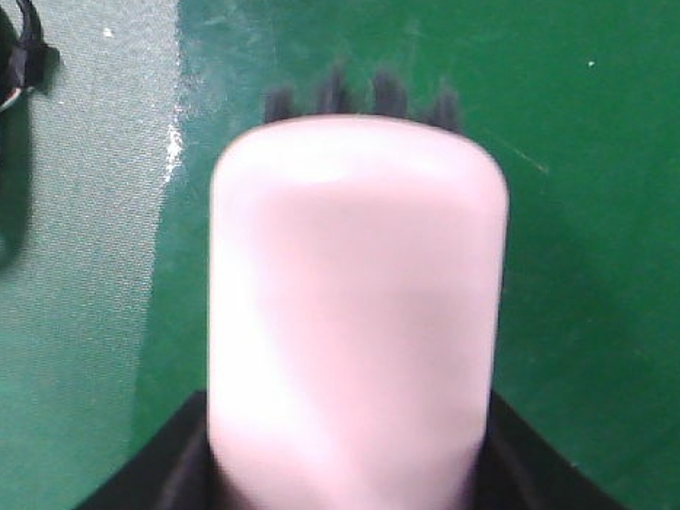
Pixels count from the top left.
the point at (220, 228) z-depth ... 10.3cm
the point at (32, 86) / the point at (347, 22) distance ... 11.1cm
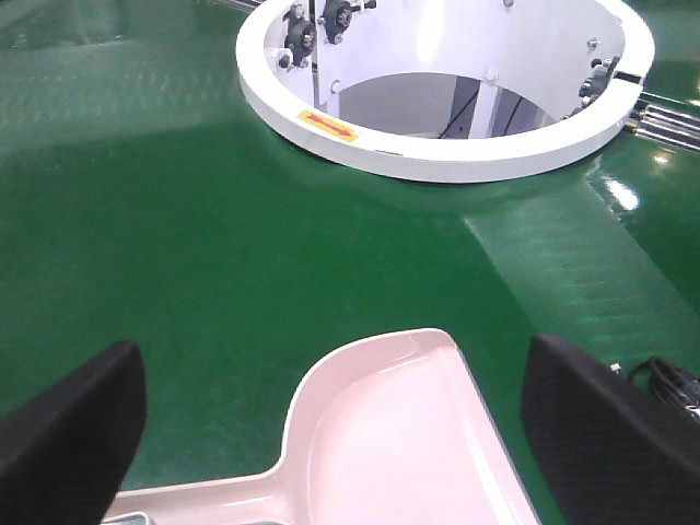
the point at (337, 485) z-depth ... 38.6cm
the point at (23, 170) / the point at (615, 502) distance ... 69.8cm
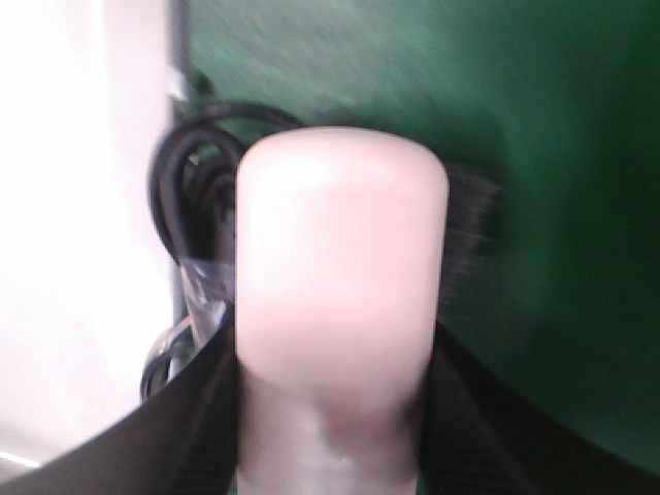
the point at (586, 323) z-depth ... 14.1cm
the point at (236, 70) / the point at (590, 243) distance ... 10.5cm
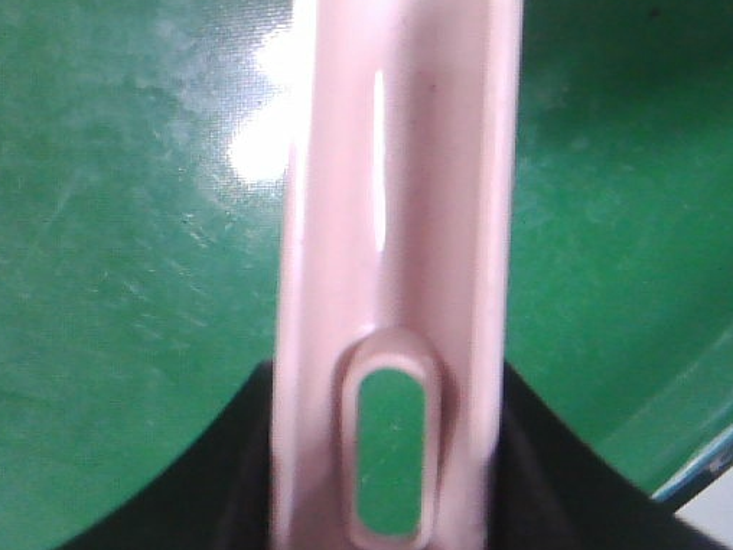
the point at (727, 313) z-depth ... 21.2cm
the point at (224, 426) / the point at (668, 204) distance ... 15.2cm
